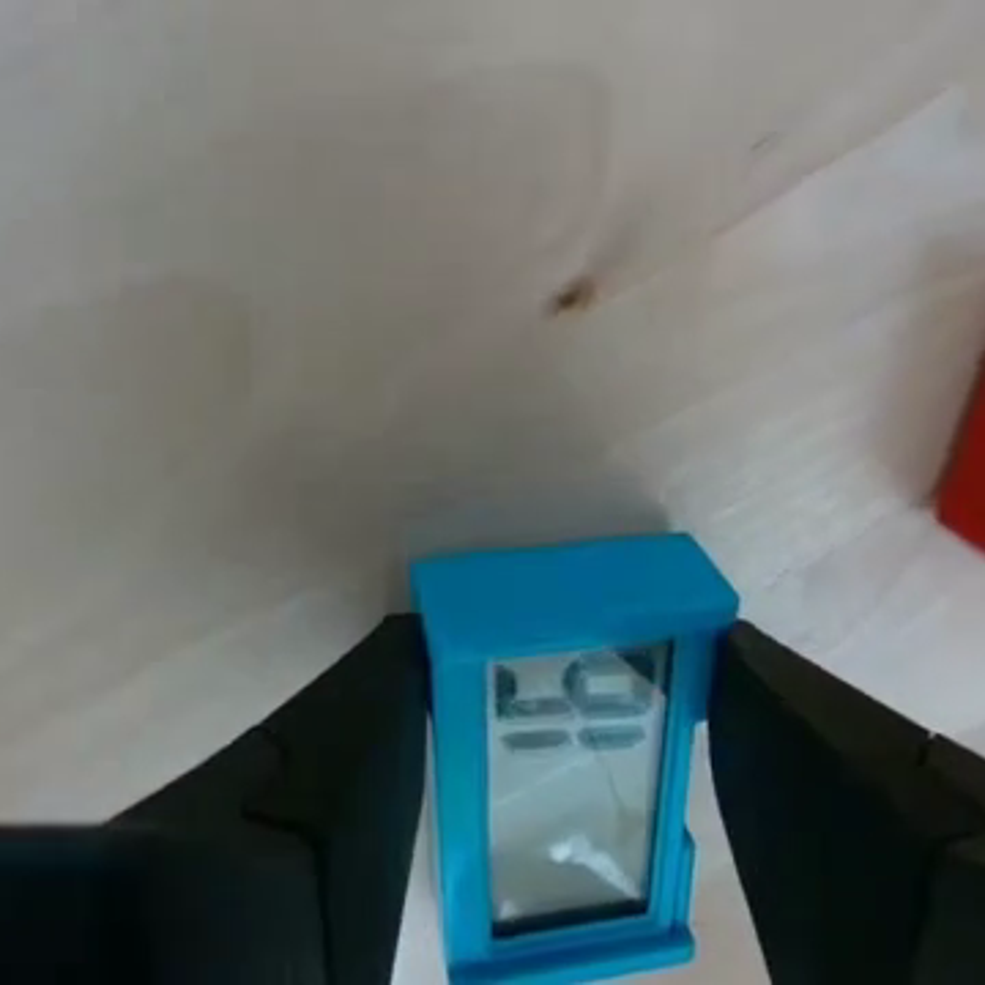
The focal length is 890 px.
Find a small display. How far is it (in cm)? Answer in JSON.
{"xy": [575, 701], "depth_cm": 10.4}
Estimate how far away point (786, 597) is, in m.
0.121
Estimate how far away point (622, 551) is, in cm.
10.7
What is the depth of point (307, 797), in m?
0.062
